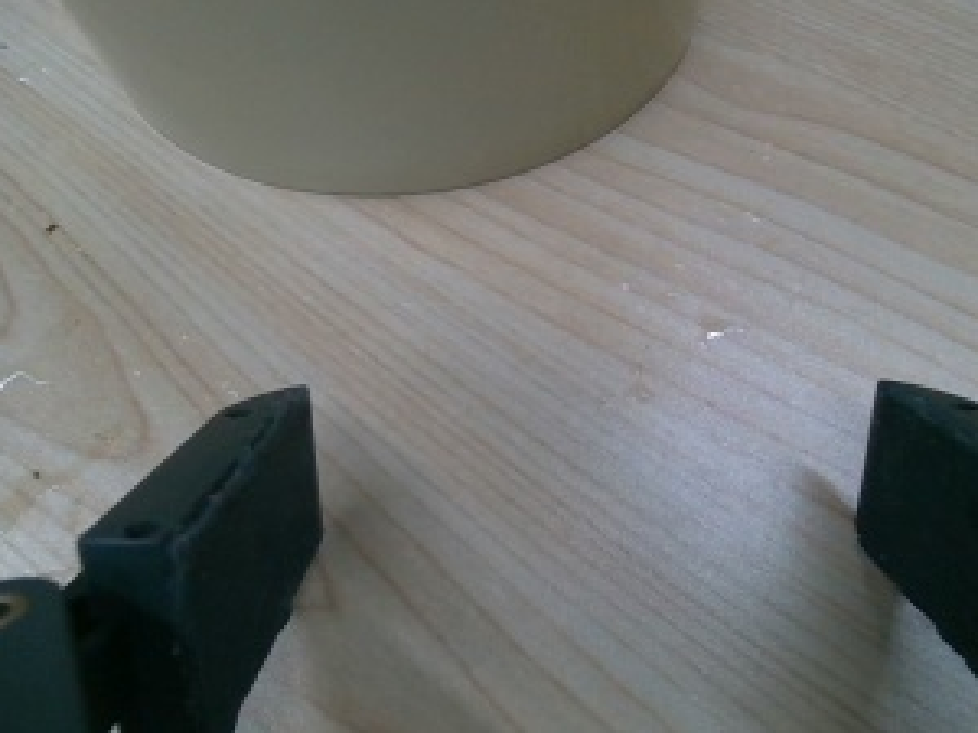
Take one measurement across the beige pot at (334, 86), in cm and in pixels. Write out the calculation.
Actual span ~ 10.1 cm
Edges: (125, 86), (656, 86)
Apparent span = 656 - 125 = 531 px
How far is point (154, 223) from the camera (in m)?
0.130
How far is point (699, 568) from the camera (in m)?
0.099
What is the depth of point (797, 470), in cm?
10.6
